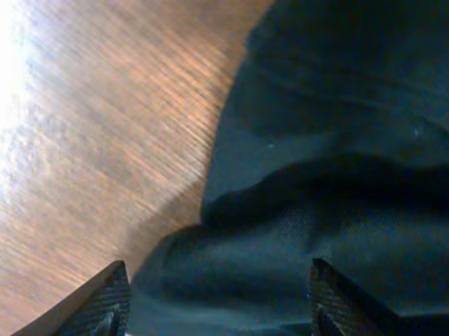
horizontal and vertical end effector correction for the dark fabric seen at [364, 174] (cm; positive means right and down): (4.6, -2.9)
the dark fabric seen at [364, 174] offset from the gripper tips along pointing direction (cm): 1.4
